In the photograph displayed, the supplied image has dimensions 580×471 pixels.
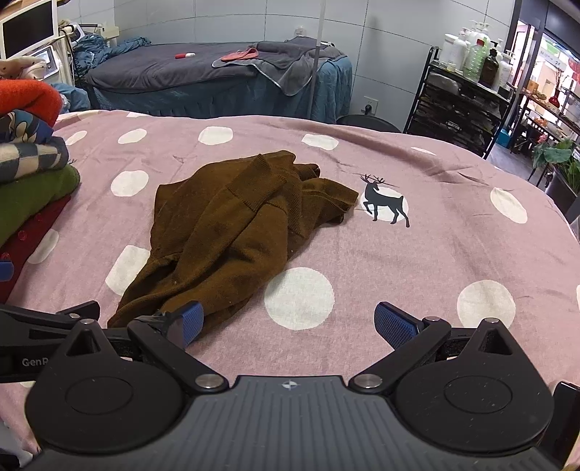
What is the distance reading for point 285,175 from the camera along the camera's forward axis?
288mm

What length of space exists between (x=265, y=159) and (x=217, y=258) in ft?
0.38

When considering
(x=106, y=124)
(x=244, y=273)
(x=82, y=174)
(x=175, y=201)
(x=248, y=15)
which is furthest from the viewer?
(x=248, y=15)

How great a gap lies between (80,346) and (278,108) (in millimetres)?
946

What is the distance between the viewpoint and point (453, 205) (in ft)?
1.10

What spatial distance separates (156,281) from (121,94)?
4.218ft

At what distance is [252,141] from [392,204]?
274 millimetres

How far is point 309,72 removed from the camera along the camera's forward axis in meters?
0.80

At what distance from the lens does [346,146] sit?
0.46 m

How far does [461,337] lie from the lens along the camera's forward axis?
0.08 metres

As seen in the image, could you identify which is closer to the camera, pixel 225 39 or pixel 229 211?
pixel 229 211

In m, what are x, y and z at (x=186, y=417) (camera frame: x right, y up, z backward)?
(-0.021, -0.036, -0.042)

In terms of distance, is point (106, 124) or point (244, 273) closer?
point (244, 273)

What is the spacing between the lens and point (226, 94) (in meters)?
0.87

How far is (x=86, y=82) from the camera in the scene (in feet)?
3.37

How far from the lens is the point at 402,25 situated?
926 mm

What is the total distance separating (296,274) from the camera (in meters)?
0.28

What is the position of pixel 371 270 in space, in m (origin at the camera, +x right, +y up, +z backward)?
(0.086, -0.036, -0.280)

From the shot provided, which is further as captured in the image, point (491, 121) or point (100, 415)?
point (491, 121)

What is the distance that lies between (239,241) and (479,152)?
39.37 inches

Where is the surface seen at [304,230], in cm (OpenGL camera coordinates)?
(1.5, 0.7, -29.3)

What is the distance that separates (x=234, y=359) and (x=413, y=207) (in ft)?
0.96

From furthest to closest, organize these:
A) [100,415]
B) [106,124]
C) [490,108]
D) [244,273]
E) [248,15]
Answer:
1. [248,15]
2. [490,108]
3. [106,124]
4. [244,273]
5. [100,415]
